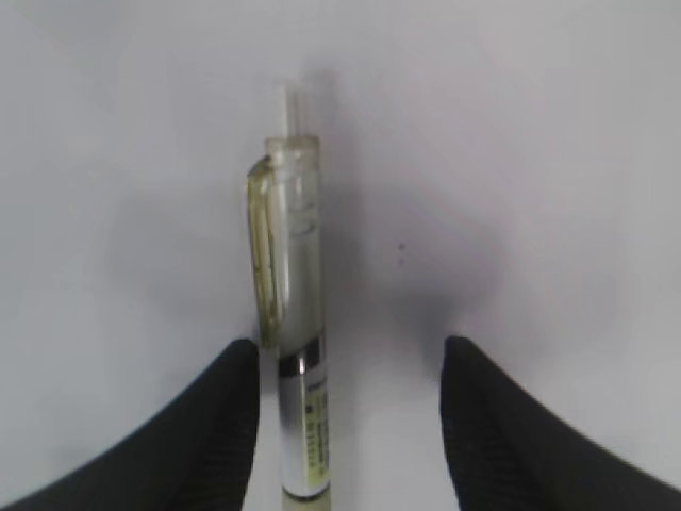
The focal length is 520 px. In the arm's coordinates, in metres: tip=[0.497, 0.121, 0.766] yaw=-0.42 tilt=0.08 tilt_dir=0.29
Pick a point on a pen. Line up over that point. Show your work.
Pen: at (289, 320)
Spot straight below the gripper: (349, 364)
Offset right in the image ≈ -0.013 m
Offset up in the image ≈ 0.016 m
Image right, in the arm's axes = (cos(yaw), sin(yaw)) = (cos(-0.42), sin(-0.42)) = (0.913, -0.408)
Image up, in the arm's axes = (-sin(yaw), cos(yaw)) = (0.408, 0.913)
Move = offset right × image right + offset up × image up = -0.013 × (0.913, -0.408) + 0.016 × (0.408, 0.913) = (-0.005, 0.020) m
Goal = tip + move = (0.497, 0.121) + (-0.005, 0.020) = (0.492, 0.141) m
Length of the move = √((-0.005)² + 0.020²) = 0.021 m
Lined up already (within 0.02 m)? 0.021 ≥ 0.02, so no
